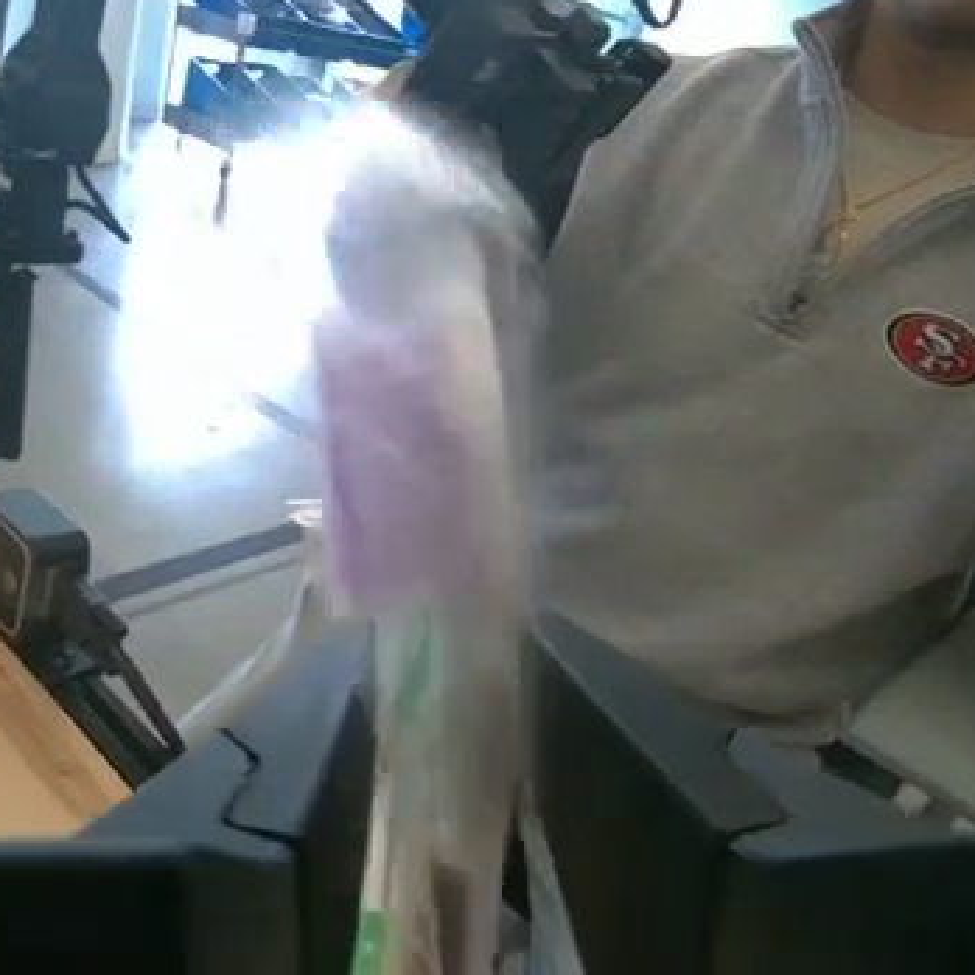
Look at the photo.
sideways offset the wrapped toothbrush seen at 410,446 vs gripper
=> About 0.6 centimetres left.
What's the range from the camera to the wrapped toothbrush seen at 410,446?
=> It's 9.6 centimetres away.
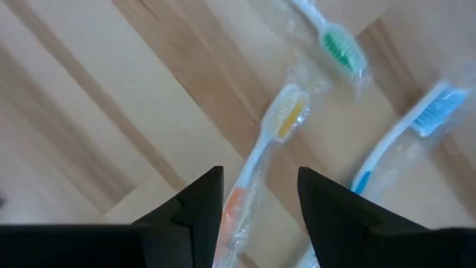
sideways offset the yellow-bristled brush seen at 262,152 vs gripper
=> About 0.3 centimetres right.
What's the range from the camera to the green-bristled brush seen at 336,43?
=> It's 12.5 centimetres away.
